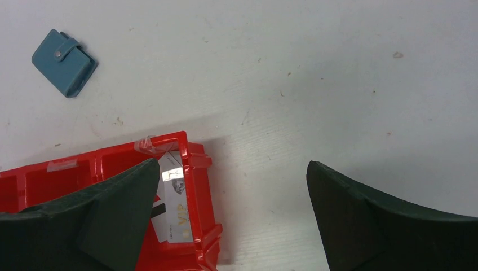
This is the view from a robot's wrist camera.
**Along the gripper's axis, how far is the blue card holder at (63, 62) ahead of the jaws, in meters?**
0.267 m

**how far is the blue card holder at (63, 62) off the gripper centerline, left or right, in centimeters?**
28.4 cm left

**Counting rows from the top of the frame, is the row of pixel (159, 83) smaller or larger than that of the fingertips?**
smaller

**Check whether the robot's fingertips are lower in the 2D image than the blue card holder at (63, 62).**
yes

